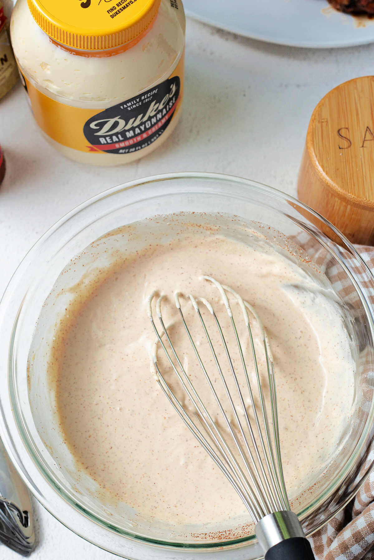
Prompt: Give an estimate of the distance between the red stripe on label located at column 141, row 135 and the whisk wire located at column 214, row 439.
Options: 56.1 cm | 19.2 cm | 95.8 cm | 32.8 cm
Response: 19.2 cm

Prompt: How far does the camera sit from the silver ferrule on whisk located at column 277, row 529?
Options: 42.5 cm | 22.1 cm | 11.5 cm | 6.0 cm
Response: 42.5 cm

Prompt: depth from camera for the whisk wire located at column 214, row 439
Options: 26.3 cm | 13.9 cm | 49.8 cm | 94.2 cm
Response: 49.8 cm

Prompt: Is the camera more than 77 cm away from the point at column 246, row 86?
Options: No | Yes
Response: No

Prompt: I'd like to know the distance between the point at column 168, row 408 and the silver ferrule on whisk located at column 277, row 529.
Options: 19.1 cm | 11.0 cm
Response: 11.0 cm

Prompt: Find the distance between the jar label located at column 110, row 120 and the camera.
Options: 51.0 cm | 26.5 cm
Response: 51.0 cm

